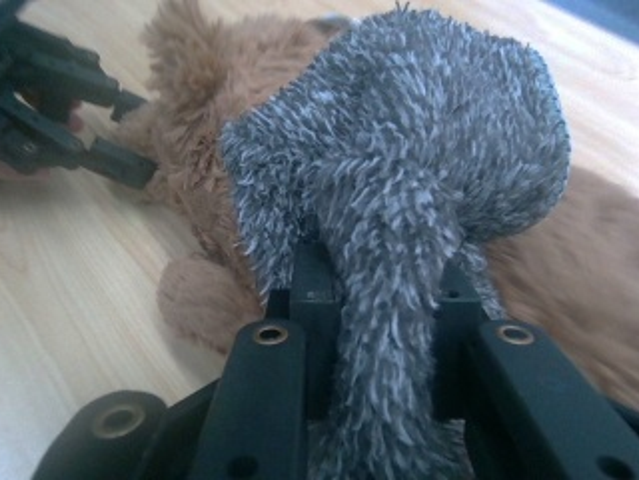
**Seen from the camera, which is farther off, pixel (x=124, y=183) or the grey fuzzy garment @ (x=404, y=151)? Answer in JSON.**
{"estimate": "pixel (x=124, y=183)"}

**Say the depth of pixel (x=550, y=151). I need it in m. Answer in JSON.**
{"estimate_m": 0.112}

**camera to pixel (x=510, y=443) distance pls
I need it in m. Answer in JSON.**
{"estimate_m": 0.060}

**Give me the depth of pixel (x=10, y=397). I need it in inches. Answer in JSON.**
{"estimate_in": 9.0}

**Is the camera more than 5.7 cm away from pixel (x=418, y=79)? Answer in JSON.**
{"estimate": true}

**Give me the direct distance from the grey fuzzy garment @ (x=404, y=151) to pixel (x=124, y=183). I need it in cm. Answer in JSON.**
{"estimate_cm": 22.2}

